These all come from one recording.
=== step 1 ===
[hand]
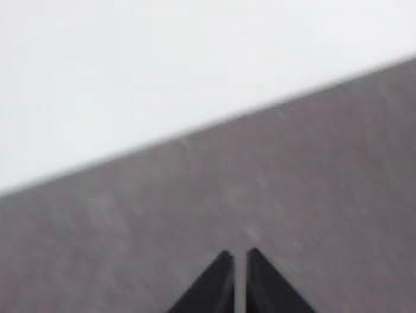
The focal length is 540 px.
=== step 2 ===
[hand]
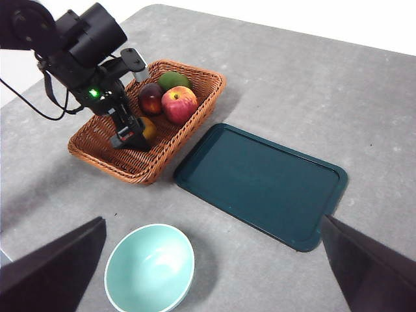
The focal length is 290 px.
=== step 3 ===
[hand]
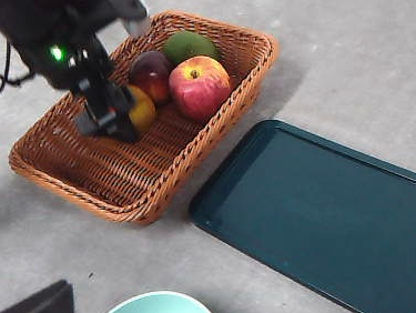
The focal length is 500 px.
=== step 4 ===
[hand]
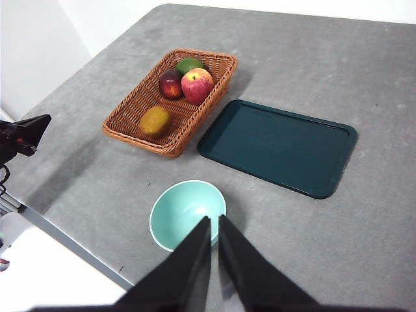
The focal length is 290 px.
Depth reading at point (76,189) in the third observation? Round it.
approx. 20 inches

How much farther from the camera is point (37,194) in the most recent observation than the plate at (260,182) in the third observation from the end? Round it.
4 inches

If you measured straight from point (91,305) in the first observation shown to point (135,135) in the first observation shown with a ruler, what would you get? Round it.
approx. 13 inches

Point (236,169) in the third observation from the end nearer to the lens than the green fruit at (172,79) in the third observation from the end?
yes

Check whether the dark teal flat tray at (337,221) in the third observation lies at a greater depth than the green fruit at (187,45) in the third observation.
no

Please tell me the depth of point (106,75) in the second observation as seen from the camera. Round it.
approx. 17 inches

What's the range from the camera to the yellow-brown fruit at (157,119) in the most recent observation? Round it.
approx. 24 inches

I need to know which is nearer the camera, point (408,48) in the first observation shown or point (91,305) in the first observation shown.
point (91,305) in the first observation shown

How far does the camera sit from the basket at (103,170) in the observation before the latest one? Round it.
approx. 23 inches

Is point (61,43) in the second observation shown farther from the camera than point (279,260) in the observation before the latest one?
no

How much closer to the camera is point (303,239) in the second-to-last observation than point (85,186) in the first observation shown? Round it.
10 inches

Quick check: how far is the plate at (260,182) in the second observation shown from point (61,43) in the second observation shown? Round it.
approx. 14 inches

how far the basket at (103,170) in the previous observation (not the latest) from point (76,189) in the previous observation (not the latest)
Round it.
approx. 4 inches

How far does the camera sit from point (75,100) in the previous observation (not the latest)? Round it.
approx. 24 inches

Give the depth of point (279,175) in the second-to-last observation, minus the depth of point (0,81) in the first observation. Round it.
-8 inches

